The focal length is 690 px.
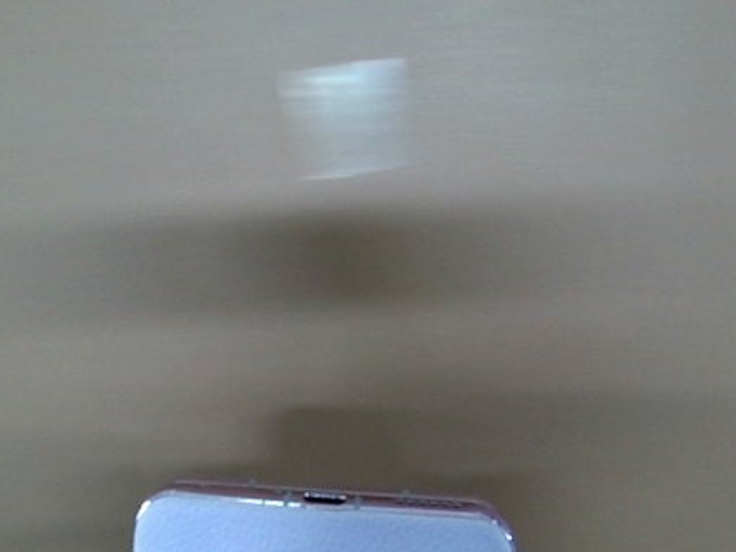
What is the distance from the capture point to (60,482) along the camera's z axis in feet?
0.696

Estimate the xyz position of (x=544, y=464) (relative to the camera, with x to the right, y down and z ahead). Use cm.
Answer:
(5.5, 5.9, 21.1)

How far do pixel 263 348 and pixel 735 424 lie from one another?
0.484ft

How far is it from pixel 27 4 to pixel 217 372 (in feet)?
0.374

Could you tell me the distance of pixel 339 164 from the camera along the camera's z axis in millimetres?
196

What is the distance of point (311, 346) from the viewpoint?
0.672ft

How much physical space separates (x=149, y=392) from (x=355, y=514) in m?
0.103

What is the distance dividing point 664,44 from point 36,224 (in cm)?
18.4

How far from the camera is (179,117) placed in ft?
0.635

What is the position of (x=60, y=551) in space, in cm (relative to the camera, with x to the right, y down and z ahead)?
(-10.0, 9.0, 21.6)

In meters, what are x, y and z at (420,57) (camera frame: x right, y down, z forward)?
(0.014, -0.059, 0.191)

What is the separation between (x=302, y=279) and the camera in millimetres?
201

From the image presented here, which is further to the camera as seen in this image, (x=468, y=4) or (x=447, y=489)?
(x=447, y=489)

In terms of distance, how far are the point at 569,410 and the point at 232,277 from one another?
110 millimetres

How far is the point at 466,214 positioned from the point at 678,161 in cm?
6.2

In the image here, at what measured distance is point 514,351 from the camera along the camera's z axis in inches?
8.07

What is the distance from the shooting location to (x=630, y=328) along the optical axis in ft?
0.669

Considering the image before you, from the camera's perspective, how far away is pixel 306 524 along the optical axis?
0.419ft

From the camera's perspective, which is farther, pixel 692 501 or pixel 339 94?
pixel 692 501

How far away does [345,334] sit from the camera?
20.4 centimetres
